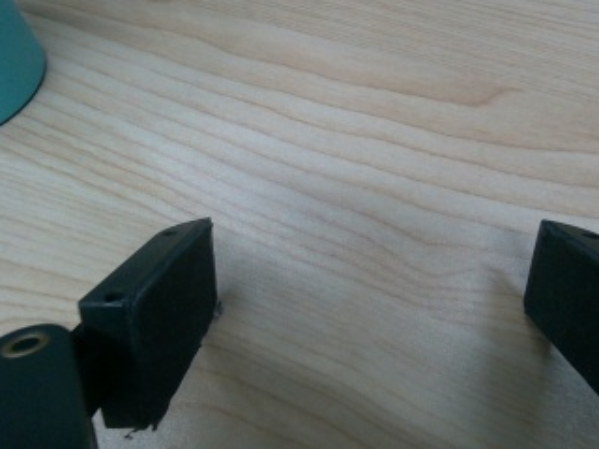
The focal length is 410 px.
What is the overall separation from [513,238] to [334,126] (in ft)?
0.207

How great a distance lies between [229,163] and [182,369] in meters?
0.067

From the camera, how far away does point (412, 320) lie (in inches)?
3.91

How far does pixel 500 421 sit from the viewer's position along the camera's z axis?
0.087 m

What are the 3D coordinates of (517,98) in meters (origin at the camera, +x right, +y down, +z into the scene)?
(0.072, -0.042, 0.129)

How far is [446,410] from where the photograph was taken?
9.0cm

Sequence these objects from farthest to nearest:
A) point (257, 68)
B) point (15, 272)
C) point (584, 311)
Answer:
point (257, 68) > point (15, 272) > point (584, 311)

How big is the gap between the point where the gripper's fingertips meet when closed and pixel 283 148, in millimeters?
40

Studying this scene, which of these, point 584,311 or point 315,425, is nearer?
point 584,311

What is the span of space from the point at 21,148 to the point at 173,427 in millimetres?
100

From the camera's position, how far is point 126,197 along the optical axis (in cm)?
12.3

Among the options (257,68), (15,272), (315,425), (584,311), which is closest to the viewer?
(584,311)

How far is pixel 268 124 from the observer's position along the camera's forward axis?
132mm

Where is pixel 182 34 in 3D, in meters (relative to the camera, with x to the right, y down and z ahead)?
(-0.043, -0.071, 0.155)

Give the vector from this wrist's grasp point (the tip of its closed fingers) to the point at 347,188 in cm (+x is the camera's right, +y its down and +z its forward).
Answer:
(-0.3, -1.7, 0.7)

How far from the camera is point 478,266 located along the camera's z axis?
104 millimetres

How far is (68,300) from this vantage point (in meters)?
0.109

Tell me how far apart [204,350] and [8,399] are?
0.052 metres

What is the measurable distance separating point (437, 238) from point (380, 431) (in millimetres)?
51

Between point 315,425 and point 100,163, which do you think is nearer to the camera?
point 315,425

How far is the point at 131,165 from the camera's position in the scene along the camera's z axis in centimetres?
12.8

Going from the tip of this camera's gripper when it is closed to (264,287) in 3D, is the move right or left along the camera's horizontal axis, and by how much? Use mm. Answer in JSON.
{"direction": "left", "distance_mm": 26}

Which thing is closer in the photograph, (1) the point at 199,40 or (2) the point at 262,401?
(2) the point at 262,401

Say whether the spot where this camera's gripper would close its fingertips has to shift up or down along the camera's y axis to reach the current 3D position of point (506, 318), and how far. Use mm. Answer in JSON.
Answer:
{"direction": "down", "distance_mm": 17}

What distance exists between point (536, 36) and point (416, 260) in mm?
103

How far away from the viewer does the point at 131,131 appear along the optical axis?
0.135 m

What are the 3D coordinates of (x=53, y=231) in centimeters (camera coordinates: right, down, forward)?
(-6.9, 0.2, 12.0)
